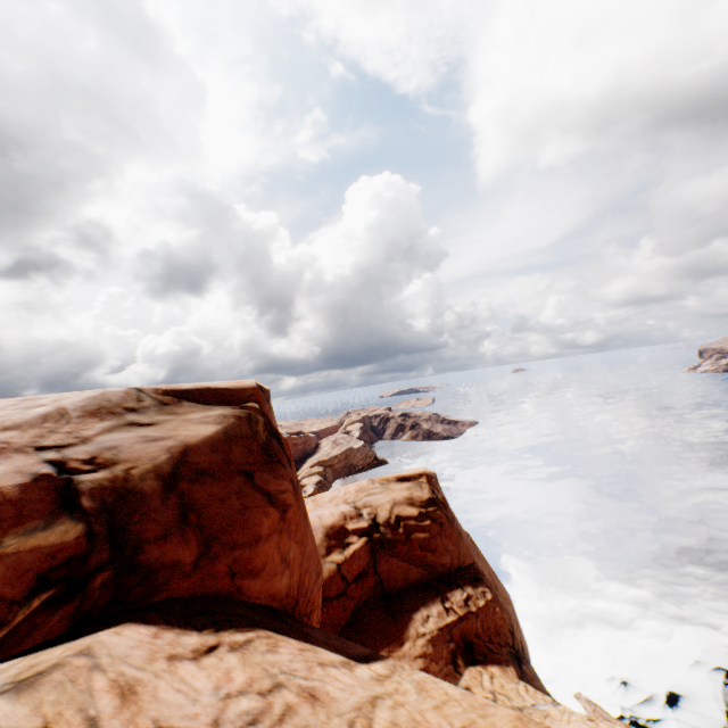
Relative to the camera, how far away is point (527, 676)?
58.9 ft

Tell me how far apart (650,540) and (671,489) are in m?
19.1

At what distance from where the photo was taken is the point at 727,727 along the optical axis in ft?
81.4

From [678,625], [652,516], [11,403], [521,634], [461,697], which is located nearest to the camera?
[461,697]

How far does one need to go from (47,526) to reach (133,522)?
3.58ft

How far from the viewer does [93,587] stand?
500 centimetres

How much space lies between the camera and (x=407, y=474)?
2769 cm

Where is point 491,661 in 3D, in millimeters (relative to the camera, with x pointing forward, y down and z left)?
(17266, 14109, -6070)

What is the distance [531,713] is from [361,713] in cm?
1397

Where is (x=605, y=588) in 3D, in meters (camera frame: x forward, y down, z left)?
(39.81, 24.57, -26.44)

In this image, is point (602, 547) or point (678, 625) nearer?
point (678, 625)

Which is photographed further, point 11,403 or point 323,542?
point 323,542

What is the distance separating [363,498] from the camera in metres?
24.5

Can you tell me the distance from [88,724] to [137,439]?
4.97m

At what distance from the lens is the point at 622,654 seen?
31.5 meters

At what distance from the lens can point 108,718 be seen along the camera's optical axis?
11.3 ft

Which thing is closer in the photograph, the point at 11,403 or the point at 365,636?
the point at 11,403

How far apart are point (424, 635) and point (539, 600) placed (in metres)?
30.8

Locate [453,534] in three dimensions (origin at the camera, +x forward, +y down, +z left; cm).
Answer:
(2303, 1076, -565)

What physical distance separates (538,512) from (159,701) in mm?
67084

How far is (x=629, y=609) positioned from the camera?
36438mm

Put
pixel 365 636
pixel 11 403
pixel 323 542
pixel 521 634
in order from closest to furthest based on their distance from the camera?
pixel 11 403 → pixel 365 636 → pixel 323 542 → pixel 521 634

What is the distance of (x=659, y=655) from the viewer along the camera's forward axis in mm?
30891
